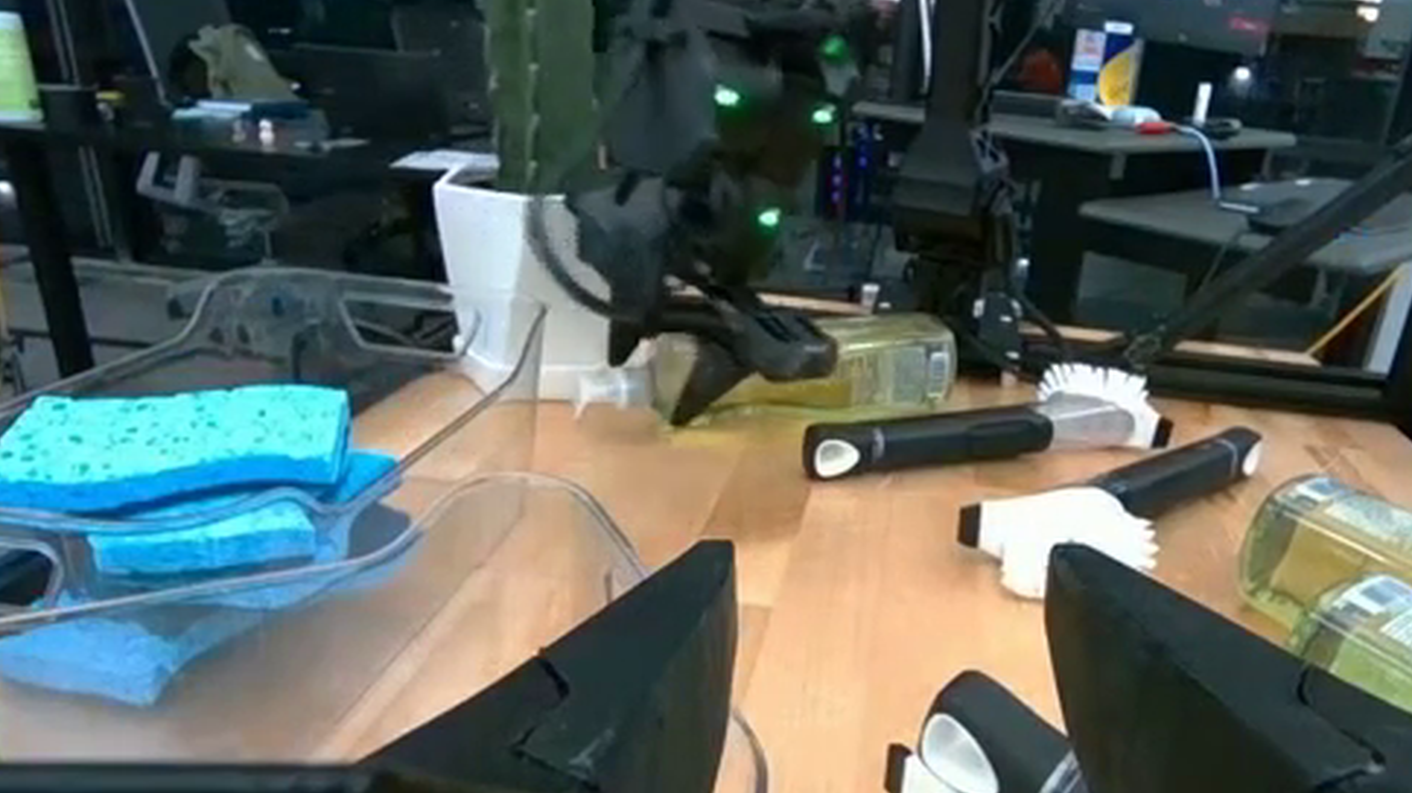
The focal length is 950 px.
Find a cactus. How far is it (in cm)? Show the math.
Position in the image: (552, 106)
Edges: (489, 41), (591, 35)
Size in pixels = √((591 - 489)² + (41 - 35)²) = 102 px
Actual size ≈ 6.1 cm
Distance from the camera = focal length × actual size / size in pixels = 950 × 6.1 / 102 = 56.8 cm
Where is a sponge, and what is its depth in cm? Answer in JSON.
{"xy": [91, 456], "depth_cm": 31.5}
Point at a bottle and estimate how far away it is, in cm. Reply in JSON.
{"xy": [1407, 607], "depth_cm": 34.7}
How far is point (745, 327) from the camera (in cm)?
50.9
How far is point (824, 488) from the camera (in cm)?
54.8
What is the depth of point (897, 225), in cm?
68.9
